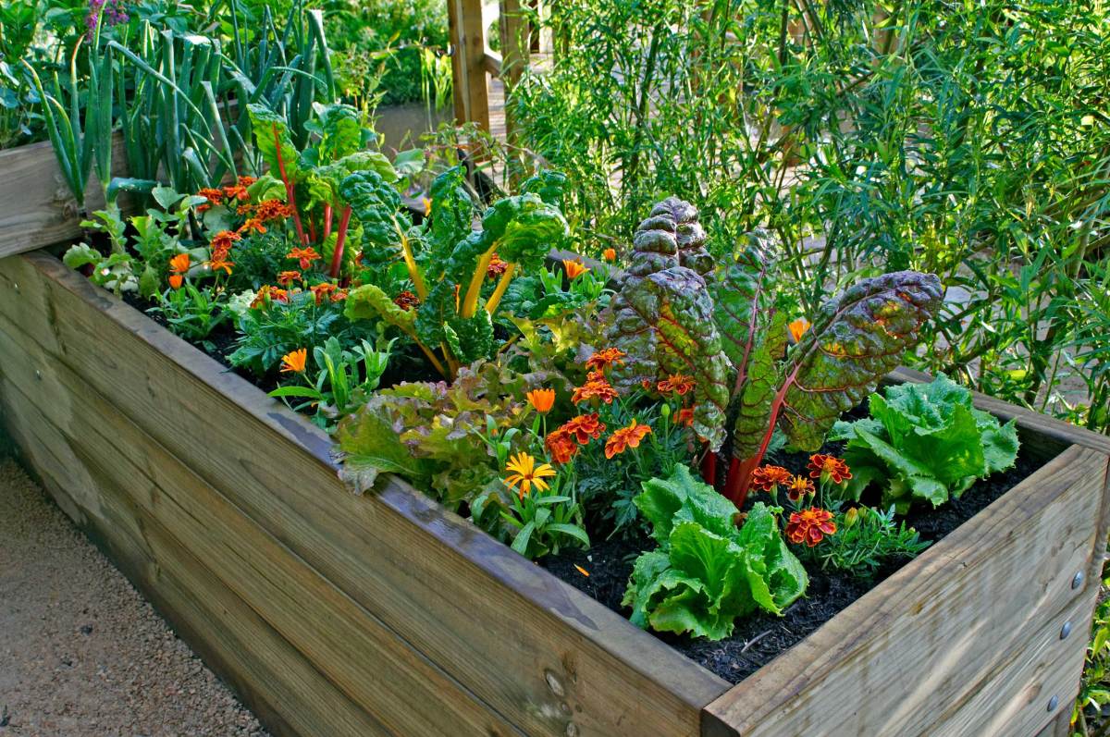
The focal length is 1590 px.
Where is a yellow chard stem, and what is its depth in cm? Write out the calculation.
Position in the image: (476, 284)
Edge pixels: (465, 316), (494, 244)
Size in the image = √((494 - 465)² + (316 - 244)²) = 78 px
True size ≈ 13.3 cm
Distance = focal length × true size / size in the image = 1590 × 13.3 / 78 = 271.1 cm
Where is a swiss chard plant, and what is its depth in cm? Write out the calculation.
Position in the image: (756, 337)
Edge pixels: (612, 304), (893, 367)
Size in the image = √((893 - 612)² + (367 - 304)²) = 288 px
True size ≈ 40.4 cm
Distance = focal length × true size / size in the image = 1590 × 40.4 / 288 = 223.0 cm
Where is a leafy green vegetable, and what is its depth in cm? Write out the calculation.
Position in the image: (923, 443)
Edge pixels: (844, 452), (1017, 434)
Size in the image = √((1017 - 844)² + (452 - 434)²) = 174 px
True size ≈ 25.5 cm
Distance = focal length × true size / size in the image = 1590 × 25.5 / 174 = 233.0 cm
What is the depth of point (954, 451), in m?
2.296
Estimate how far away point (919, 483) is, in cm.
227.5
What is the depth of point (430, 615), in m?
2.332
